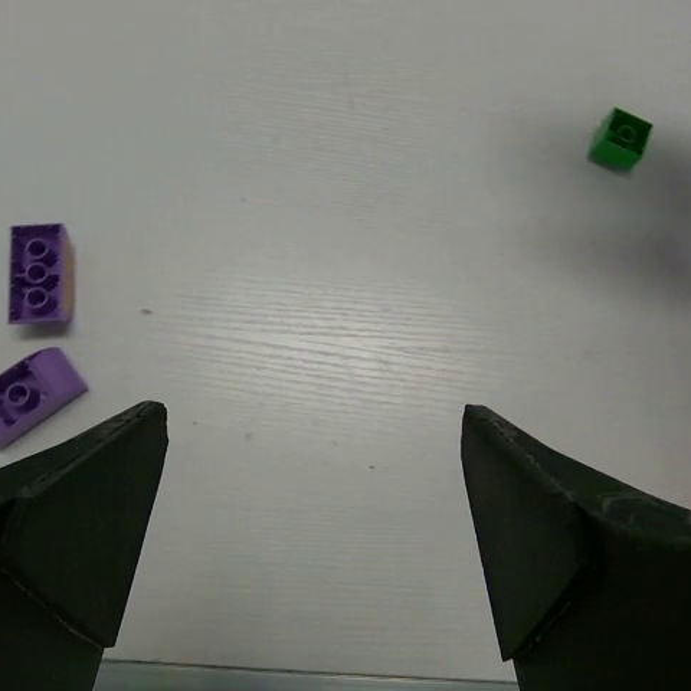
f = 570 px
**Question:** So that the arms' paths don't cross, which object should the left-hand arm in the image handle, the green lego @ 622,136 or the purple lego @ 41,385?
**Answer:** the purple lego

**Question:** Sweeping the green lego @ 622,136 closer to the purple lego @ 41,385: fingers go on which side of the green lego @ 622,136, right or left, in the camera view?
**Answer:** right

